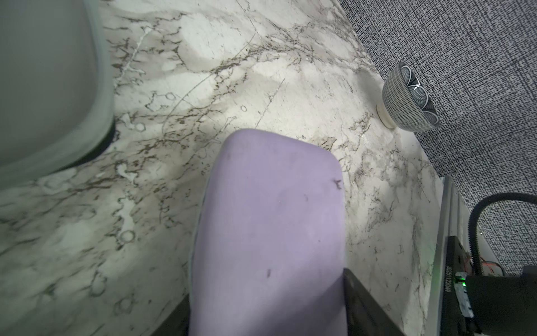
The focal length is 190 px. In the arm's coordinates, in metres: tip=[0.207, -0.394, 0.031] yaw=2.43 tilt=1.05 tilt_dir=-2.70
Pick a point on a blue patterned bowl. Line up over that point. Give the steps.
Blue patterned bowl: pixel (410, 100)
Going straight down, the gripper lands at: (274, 277)
Offset right in the image ~ 0.224 m
Offset up in the image ~ 0.215 m
Image right, in the arm's axes = (cos(yaw), sin(yaw)) = (cos(2.43), sin(2.43)) = (-0.757, 0.653)
Image up, in the arm's axes = (-sin(yaw), cos(yaw)) = (-0.653, -0.757)
Move = offset right * image right + offset up * image up = 0.224 * (-0.757, 0.653) + 0.215 * (-0.653, -0.757) = (-0.310, -0.016) m
Target = tip + move = (0.207, -0.394) + (-0.310, -0.016) = (-0.103, -0.410) m
Length of the move = sqrt((-0.310)**2 + (-0.016)**2) = 0.310 m
Lined up before moving (within 0.02 m)? 0.310 >= 0.02, so no
